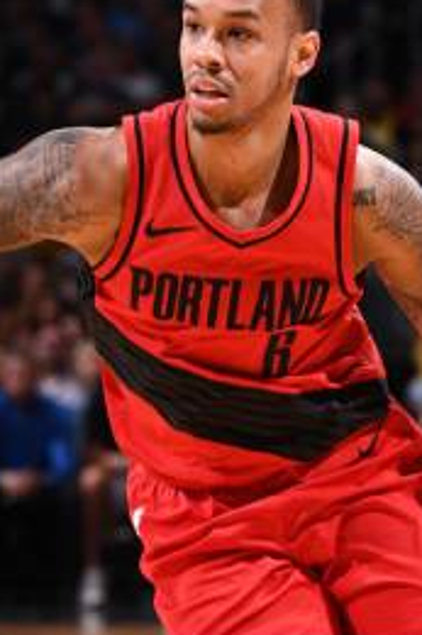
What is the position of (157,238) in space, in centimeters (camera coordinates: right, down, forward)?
(-9, -14, 831)

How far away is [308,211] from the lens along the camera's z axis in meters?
8.38

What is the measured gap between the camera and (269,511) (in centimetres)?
844

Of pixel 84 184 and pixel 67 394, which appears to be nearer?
pixel 84 184

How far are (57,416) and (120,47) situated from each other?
286 inches

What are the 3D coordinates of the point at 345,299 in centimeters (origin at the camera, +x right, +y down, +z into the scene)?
(24, -3, 854)

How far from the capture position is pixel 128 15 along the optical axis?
32962 mm

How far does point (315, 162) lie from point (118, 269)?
398 millimetres

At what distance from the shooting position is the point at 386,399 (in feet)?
29.0

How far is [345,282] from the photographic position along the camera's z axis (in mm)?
8480

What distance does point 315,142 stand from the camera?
8.51 meters

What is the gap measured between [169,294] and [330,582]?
0.60m

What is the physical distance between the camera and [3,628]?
23045 millimetres

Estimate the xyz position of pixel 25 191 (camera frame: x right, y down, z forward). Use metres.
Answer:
(-0.31, -0.21, 8.19)

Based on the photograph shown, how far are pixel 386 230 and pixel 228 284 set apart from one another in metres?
0.32

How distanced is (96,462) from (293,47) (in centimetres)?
1621

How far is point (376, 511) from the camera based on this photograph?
853cm

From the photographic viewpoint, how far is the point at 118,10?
109ft

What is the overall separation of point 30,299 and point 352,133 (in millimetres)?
17612

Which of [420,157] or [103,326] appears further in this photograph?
[420,157]
